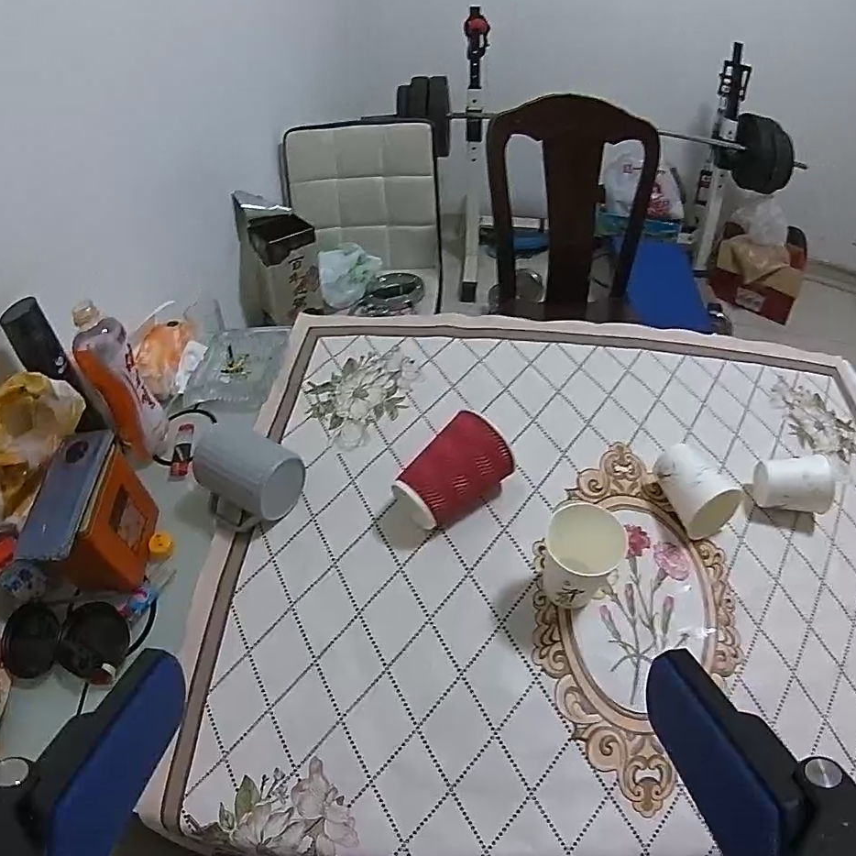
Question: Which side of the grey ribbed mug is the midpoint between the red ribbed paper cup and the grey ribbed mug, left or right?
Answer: right

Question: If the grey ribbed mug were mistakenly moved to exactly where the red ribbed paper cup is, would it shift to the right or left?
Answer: right

